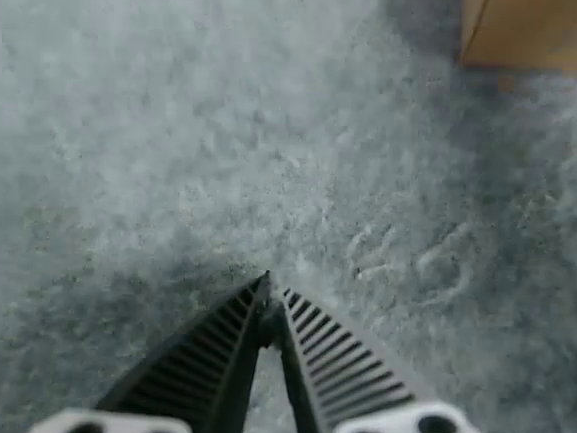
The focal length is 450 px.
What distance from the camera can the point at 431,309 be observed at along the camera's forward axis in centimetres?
16.4

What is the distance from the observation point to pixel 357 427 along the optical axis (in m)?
0.074

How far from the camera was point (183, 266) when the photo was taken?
0.179 m

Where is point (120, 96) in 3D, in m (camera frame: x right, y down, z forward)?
(-0.078, -0.056, 0.212)

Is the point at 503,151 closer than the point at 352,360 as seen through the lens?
No

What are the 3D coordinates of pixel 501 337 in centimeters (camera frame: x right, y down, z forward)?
(7.5, 4.3, 15.9)

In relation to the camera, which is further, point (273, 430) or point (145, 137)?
point (145, 137)

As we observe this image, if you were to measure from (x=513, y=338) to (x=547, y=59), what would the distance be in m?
0.112

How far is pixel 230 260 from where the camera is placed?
7.01 inches

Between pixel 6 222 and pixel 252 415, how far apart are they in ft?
0.431

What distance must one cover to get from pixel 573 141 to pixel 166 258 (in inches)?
6.73

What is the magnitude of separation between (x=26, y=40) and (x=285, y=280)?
18.4 centimetres

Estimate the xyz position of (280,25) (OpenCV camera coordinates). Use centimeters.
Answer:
(-0.4, -9.3, 22.1)

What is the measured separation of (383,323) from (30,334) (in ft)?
0.442

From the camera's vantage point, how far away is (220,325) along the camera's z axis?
0.359 feet

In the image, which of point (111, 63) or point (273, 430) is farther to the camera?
point (111, 63)

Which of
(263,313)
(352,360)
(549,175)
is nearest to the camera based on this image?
(352,360)

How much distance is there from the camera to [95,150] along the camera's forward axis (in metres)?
0.202

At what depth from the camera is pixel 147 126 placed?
0.671ft

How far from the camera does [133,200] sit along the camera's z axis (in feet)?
0.627

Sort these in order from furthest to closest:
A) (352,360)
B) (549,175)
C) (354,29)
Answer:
(354,29), (549,175), (352,360)

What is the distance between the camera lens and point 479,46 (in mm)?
184

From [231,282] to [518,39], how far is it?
0.475 ft
